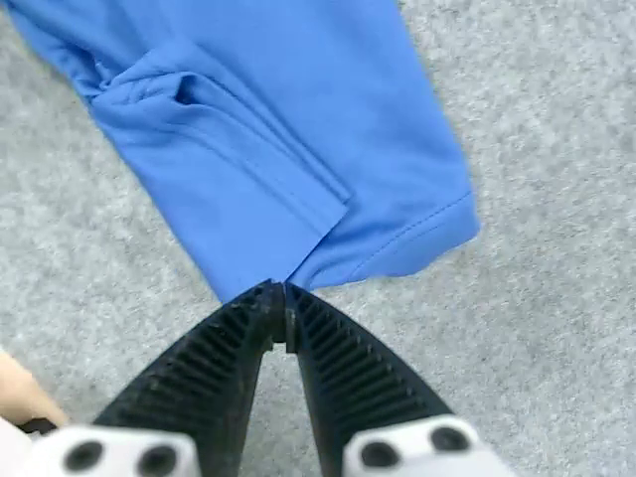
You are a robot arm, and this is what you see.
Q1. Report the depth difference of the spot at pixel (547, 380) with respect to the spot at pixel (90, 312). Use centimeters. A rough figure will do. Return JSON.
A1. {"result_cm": 4}

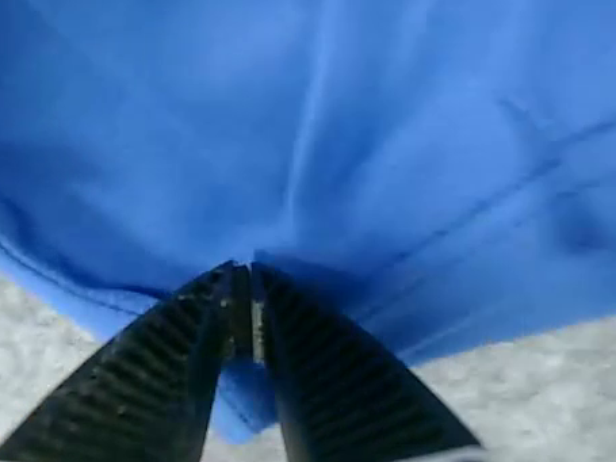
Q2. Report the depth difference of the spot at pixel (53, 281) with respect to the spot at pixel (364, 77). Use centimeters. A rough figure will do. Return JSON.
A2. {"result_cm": 3}

